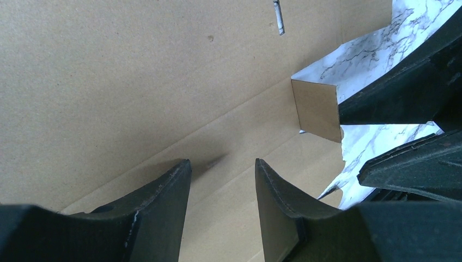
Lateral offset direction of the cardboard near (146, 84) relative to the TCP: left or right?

left

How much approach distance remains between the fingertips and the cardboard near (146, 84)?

1.8 cm

